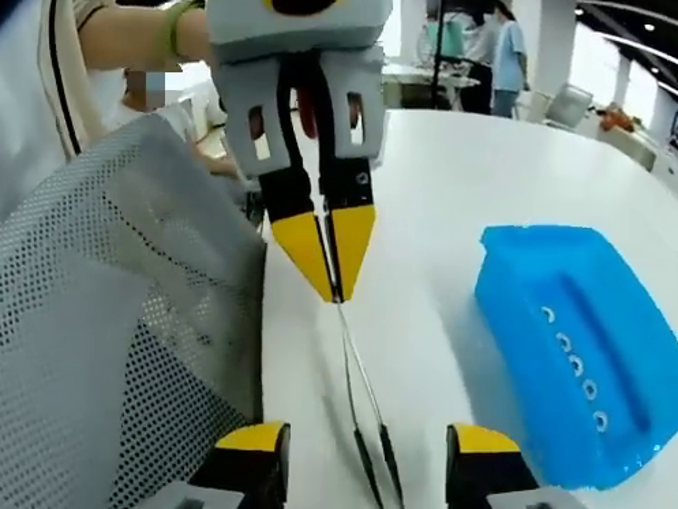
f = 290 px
Estimate the distance that separates the point at (272, 82) and the point at (524, 265). I need it in inches. Just the number. 7.8
Verify: the point at (142, 209) has smaller depth from the camera than the point at (296, 251). Write 1 for yes and 0 for no. 0
In this image, is the point at (524, 265) over 10 inches away from the camera? Write 1 for yes and 0 for no. 0
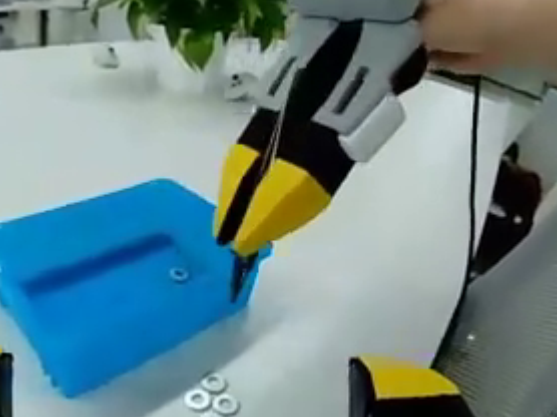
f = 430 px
Estimate the distance that separates the point at (423, 335) and the point at (23, 319). I need it in inches. Just the number. 11.0
Verify: the point at (23, 319) has smaller depth from the camera than the point at (543, 161). Write 1 for yes and 0 for no. 1
In this image, is the point at (201, 155) over 14 inches away from the camera? Write 1 for yes and 0 for no. 1
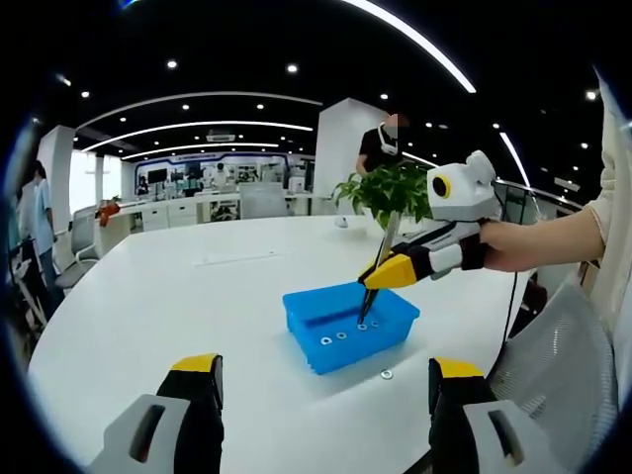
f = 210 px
Estimate the distance that separates the point at (321, 404) and the point at (383, 156). I need it in inches. Just the number. 69.2
Verify: the point at (265, 394) has smaller depth from the camera than the point at (398, 366). Write 1 for yes and 0 for no. 1
In this image, is the point at (397, 430) over 11 inches away from the camera? Write 1 for yes and 0 for no. 0
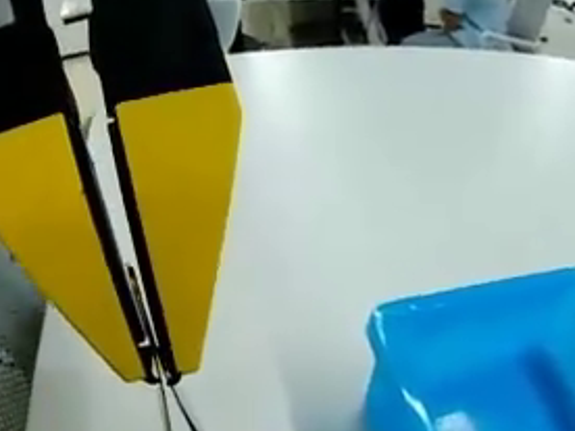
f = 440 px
Estimate the distance that separates the point at (421, 327) and the point at (286, 238). I need it in inches. Just the number. 5.1
Verify: the point at (286, 238) has smaller depth from the camera than the point at (105, 425). Write 1 for yes and 0 for no. 0
In this image, is the point at (421, 327) over 10 inches away from the camera? Write 1 for yes and 0 for no. 0
